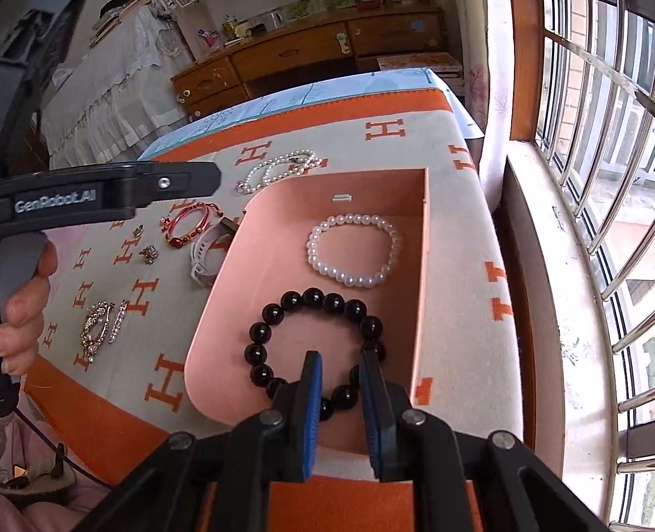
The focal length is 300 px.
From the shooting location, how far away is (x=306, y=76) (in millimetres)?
1112

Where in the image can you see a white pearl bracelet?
(352, 249)

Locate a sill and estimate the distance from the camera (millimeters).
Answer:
(557, 288), 487 millimeters

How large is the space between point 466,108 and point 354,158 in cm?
59.1

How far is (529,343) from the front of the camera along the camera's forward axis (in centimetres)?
60.2

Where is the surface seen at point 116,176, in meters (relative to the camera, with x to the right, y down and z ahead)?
(-0.080, -0.035, 0.088)

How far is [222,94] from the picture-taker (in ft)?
3.723

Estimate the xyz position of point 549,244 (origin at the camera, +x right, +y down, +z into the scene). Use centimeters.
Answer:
(51.2, -5.9, 55.0)

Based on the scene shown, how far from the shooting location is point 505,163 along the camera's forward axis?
2.535 feet

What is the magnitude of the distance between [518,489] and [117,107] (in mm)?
1812

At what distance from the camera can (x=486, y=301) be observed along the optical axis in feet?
0.565

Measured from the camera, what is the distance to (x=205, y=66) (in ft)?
3.333

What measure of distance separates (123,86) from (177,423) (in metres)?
1.678

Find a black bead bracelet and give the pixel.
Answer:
[314,336]

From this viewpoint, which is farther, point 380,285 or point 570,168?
point 570,168

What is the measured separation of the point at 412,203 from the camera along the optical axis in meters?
0.214

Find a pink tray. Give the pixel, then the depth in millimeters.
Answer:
(261, 220), 230 millimeters

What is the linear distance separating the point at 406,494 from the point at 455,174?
254 mm

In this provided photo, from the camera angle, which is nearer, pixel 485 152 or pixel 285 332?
pixel 285 332

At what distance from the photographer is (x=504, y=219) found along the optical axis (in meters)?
0.851
